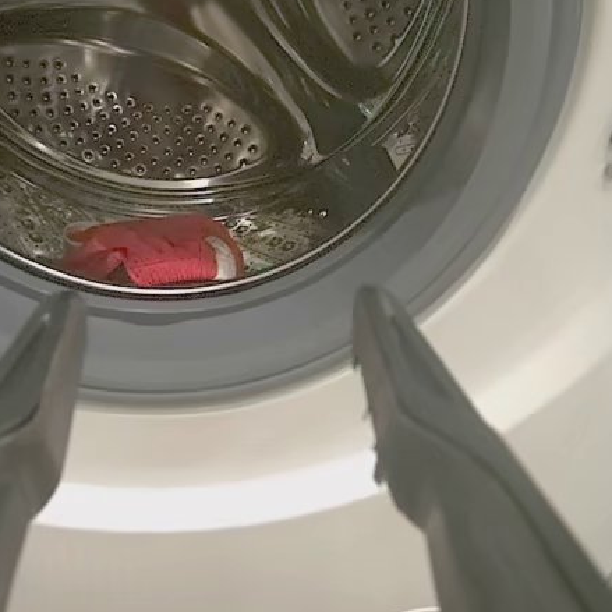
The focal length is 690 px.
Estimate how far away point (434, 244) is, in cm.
31.0
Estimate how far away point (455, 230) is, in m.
0.303
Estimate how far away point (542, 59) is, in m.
0.259
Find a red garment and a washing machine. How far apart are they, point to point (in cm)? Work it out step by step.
Red garment: at (169, 251), depth ≈ 44.4 cm
Washing machine: at (485, 18), depth ≈ 26.8 cm
Difference across the image ≈ 17.2 cm
Depth difference = 44.4 - 26.8 = 17.6 cm
Total distance = √(difference across the image² + depth difference²) = √(17.2² + 17.6²) = 24.6 cm
